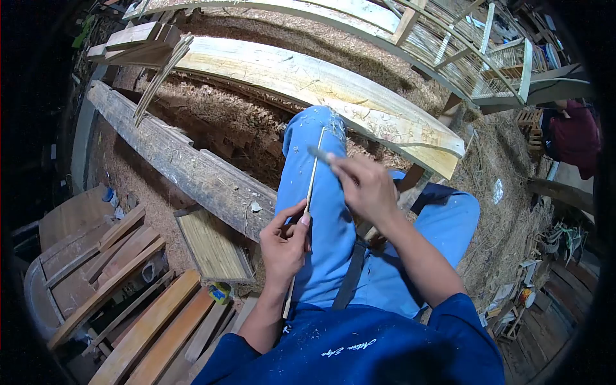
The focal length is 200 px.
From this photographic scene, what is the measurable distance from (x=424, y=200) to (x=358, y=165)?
14.84 inches

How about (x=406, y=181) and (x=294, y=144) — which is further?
(x=406, y=181)

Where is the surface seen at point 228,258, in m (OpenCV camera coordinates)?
(-0.364, 0.285, 0.811)

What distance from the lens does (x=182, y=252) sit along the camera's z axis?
1179 mm

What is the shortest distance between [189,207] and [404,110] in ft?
2.978

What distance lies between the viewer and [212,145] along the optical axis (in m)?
0.912

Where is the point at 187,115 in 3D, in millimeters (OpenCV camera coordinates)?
(-665, -437, 871)

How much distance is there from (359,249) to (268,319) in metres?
0.225

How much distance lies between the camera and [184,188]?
51.5 centimetres

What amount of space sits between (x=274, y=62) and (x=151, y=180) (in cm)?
141.3

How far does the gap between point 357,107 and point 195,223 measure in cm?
83.3

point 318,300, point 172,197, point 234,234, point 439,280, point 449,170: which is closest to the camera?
point 439,280

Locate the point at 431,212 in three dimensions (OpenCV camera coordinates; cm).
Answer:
(35.8, 5.1, 49.5)

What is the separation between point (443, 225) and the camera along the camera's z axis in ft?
1.394

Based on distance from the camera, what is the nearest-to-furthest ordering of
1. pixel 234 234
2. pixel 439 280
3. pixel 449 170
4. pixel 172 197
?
pixel 439 280 < pixel 449 170 < pixel 234 234 < pixel 172 197

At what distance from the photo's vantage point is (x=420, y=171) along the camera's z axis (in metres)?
0.490

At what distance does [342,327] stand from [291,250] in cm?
14.7

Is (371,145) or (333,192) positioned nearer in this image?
(333,192)

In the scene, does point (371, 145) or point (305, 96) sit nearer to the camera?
point (305, 96)

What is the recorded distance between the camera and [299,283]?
0.337 metres

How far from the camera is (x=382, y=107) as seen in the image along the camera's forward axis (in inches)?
15.20

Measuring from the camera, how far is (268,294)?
29.3cm

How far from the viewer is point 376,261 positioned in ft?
1.294
